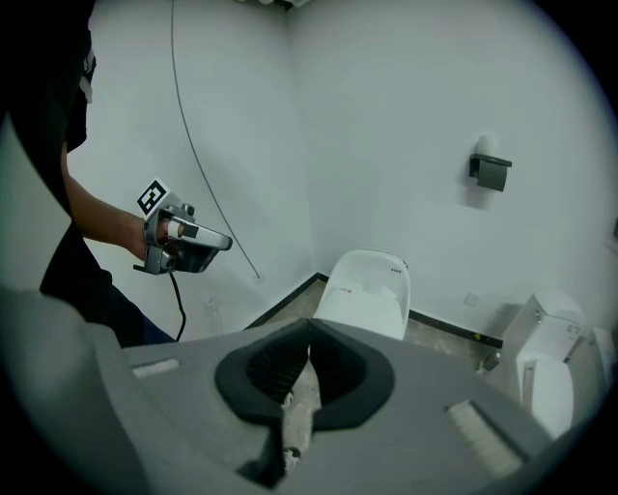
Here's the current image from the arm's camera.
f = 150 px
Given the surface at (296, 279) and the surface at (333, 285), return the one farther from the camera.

The surface at (296, 279).

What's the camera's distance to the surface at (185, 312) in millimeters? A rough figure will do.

636 mm.

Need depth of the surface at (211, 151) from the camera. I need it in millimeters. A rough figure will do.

614 mm.

